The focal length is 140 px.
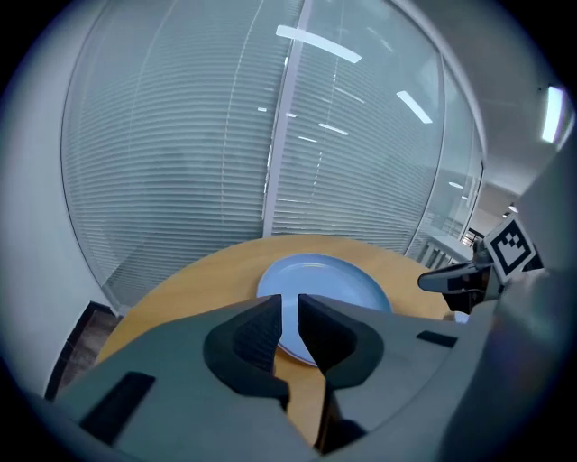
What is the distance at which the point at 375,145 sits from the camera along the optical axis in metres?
0.516

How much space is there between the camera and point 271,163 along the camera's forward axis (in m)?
0.428

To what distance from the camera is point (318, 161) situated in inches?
19.50

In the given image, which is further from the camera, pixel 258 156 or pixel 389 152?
pixel 389 152

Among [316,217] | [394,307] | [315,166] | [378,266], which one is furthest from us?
[316,217]

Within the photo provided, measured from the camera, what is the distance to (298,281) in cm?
30.0

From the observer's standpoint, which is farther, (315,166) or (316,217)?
(316,217)

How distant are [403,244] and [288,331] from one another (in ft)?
3.896

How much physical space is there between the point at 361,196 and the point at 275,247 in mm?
486

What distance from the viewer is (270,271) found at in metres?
0.282

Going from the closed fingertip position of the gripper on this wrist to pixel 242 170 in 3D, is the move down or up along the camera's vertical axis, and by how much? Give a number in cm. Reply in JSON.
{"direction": "up", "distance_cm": 26.2}

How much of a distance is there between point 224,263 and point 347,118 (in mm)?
684

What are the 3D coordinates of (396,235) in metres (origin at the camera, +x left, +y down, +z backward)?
(-0.762, 0.036, -0.833)

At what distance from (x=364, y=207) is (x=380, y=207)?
0.124 meters

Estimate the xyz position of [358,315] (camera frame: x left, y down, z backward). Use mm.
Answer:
(-37, 47, -63)

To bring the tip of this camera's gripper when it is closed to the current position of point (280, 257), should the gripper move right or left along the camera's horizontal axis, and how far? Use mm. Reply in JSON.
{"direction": "left", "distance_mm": 35}

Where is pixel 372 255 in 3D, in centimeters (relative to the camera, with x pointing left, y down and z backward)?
(-33.3, 10.4, -49.4)

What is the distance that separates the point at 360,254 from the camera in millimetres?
494

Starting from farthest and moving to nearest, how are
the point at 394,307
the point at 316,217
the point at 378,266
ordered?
the point at 316,217, the point at 378,266, the point at 394,307

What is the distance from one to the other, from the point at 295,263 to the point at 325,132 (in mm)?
489

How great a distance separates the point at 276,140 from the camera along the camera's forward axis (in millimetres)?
396

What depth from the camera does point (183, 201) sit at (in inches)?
16.53

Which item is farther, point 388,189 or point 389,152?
point 388,189

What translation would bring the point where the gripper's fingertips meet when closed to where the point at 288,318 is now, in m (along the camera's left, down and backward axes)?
(0.010, 0.094, -0.092)

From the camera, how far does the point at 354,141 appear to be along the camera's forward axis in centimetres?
48.8

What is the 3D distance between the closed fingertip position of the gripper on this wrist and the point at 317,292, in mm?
201

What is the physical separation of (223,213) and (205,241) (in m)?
0.148
